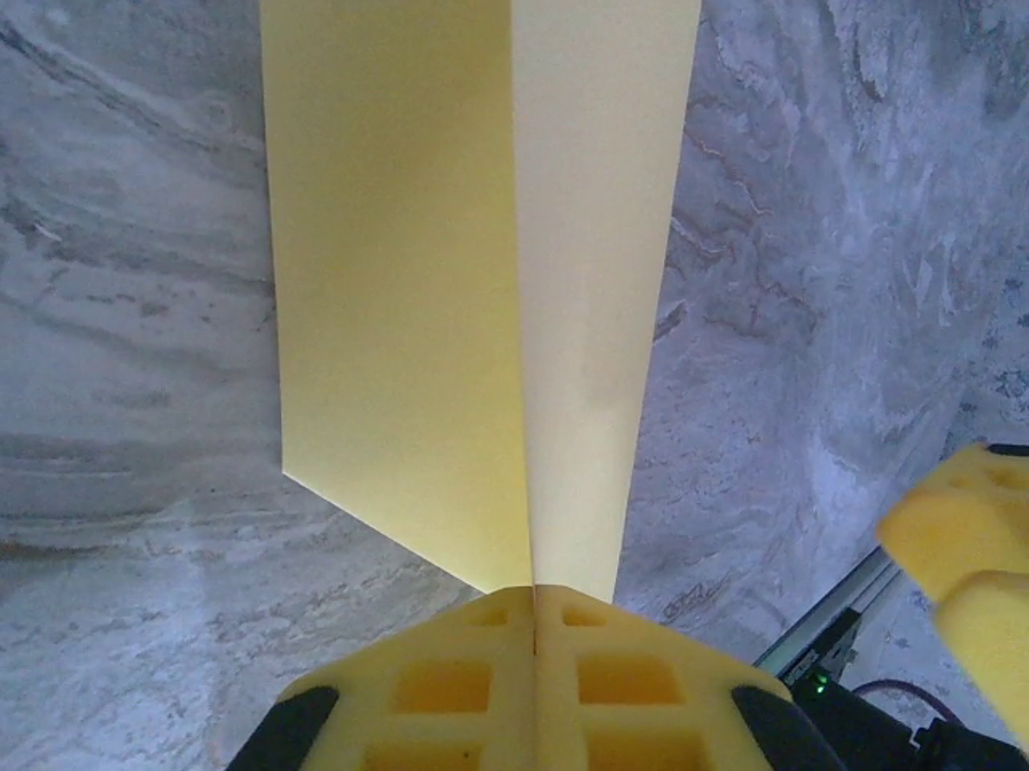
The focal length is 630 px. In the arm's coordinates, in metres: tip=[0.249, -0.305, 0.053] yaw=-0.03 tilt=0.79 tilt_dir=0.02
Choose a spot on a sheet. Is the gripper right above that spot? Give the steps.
Sheet: pixel (402, 289)
Spot straight below the gripper: (382, 514)
Offset right in the picture ≈ -0.004 m
Offset up in the picture ≈ 0.048 m
Picture right, in the arm's axes = (cos(yaw), sin(yaw)) = (cos(-0.03), sin(-0.03)) = (1.000, -0.030)
Picture up, in the arm's axes = (-sin(yaw), cos(yaw)) = (0.030, 1.000)
Move = offset right × picture right + offset up × picture up = -0.004 × (1.000, -0.030) + 0.048 × (0.030, 1.000) = (-0.003, 0.048) m
New position = tip + move = (0.249, -0.305) + (-0.003, 0.048) = (0.246, -0.257) m
Length of the move = √((-0.003)² + 0.048²) = 0.048 m
Lined up (within 0.02 m)? 0.048 ≥ 0.02, so no
